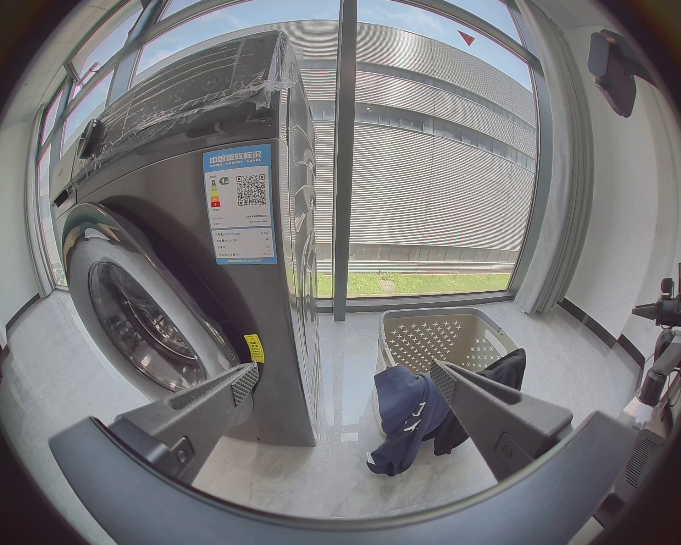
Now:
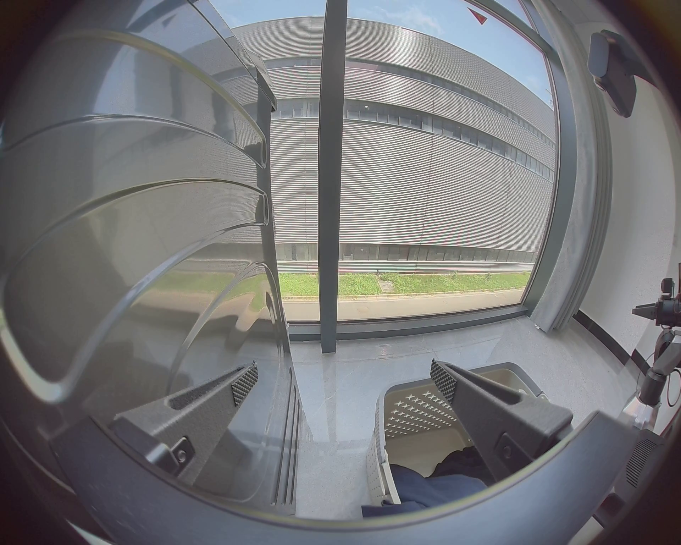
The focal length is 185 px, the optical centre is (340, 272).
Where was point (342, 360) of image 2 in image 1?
[350, 326]
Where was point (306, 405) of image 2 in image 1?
[323, 357]
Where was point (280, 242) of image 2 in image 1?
hidden
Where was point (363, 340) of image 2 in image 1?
[366, 312]
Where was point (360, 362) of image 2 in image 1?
[365, 328]
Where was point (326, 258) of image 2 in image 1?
[340, 241]
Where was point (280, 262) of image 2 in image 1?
hidden
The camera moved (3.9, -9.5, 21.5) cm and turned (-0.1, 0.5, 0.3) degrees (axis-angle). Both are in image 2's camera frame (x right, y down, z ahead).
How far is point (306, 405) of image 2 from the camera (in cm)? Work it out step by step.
In image 1: (323, 357)
Lens distortion: too large to triangulate
Estimated depth ≈ 56.3 cm
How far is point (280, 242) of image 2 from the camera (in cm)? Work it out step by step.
In image 1: hidden, so can't triangulate
Estimated depth ≈ 71.9 cm
